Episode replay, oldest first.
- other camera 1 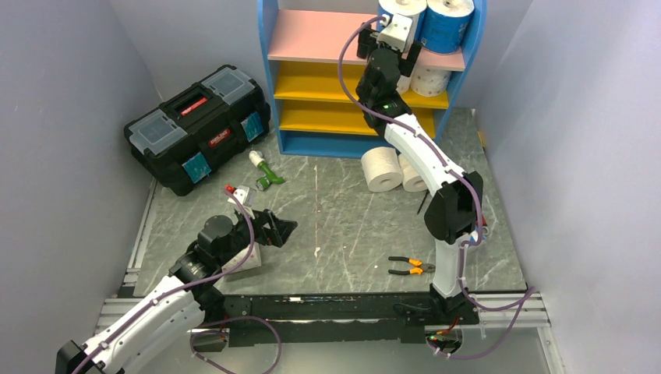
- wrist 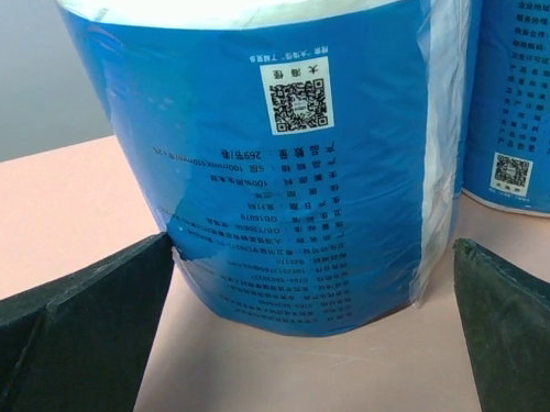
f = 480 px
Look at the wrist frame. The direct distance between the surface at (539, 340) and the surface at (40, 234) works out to 0.197 meters.
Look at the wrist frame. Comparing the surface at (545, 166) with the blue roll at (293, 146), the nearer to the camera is the blue roll at (293, 146).
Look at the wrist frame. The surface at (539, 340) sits 0.083 meters from the camera.
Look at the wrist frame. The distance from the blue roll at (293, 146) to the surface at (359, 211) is 0.027 meters.
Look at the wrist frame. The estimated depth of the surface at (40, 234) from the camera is 0.213 meters.
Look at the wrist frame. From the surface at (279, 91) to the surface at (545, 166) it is 0.108 meters.
